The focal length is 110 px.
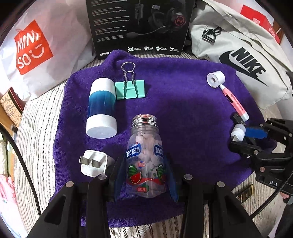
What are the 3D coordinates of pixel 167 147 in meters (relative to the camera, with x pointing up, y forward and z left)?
(-0.025, 0.133, -0.026)

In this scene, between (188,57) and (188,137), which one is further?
(188,57)

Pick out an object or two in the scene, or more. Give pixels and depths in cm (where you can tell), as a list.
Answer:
- clear plastic candy bottle [145,156]
- purple towel [183,110]: 15.7 cm

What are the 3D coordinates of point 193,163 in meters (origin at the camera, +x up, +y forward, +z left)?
(-0.046, 0.125, -0.060)

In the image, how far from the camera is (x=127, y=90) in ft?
0.50

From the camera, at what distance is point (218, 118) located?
0.507 ft

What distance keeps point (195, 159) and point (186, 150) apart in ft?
0.06

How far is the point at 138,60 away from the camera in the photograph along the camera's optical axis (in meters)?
0.16

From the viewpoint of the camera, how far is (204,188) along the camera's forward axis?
6.6 centimetres

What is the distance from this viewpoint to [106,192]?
65 millimetres

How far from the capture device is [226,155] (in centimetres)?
12.9

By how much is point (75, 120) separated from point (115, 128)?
0.06 meters

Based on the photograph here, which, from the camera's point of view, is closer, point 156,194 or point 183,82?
point 156,194

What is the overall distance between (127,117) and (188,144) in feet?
0.28

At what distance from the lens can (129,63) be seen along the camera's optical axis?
0.472 ft

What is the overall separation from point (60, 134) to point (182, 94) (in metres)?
0.18

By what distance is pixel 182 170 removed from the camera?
8.3 centimetres

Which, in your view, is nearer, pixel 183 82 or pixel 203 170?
pixel 203 170
